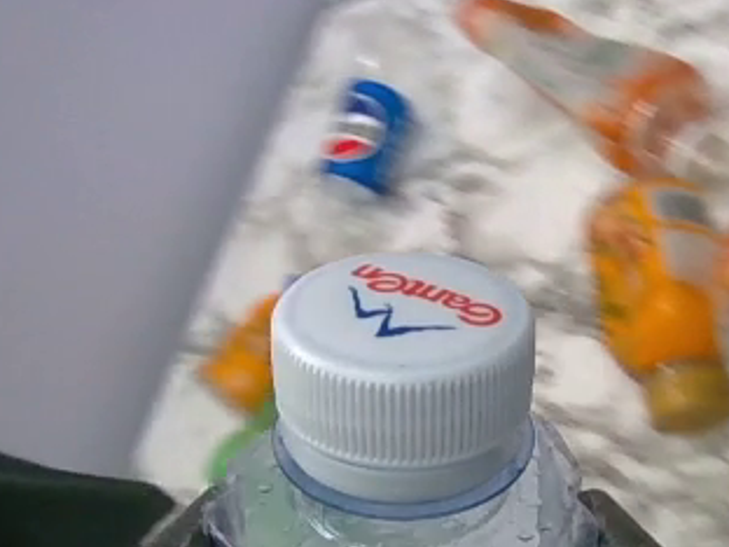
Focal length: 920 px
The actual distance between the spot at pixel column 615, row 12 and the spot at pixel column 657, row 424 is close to 12.4 inches.
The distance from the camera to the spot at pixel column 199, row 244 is 35.3 inches.
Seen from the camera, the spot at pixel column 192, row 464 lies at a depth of 28.6 inches.
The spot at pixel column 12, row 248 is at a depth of 31.2 inches.
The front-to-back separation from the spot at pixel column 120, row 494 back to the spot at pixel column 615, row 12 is 12.1 inches.
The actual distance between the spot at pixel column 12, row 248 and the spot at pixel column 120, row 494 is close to 21.4 inches.
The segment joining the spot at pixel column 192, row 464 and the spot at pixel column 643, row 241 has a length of 17.4 inches.
